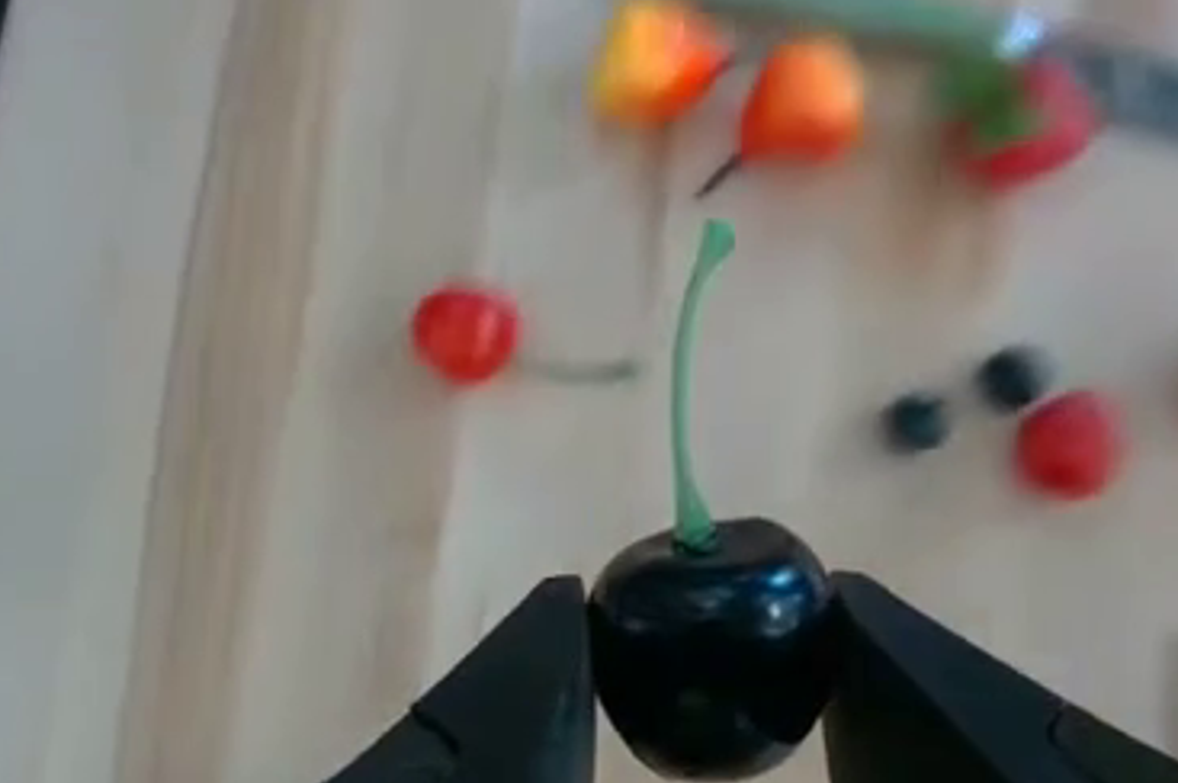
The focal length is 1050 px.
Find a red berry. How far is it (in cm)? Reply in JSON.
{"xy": [1070, 431], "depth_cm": 24.3}
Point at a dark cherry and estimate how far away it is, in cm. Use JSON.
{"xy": [707, 617], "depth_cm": 9.5}
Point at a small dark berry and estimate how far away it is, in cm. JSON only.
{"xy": [1012, 377], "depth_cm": 25.5}
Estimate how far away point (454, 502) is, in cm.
26.1
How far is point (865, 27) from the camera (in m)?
0.272
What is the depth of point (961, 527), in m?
0.257
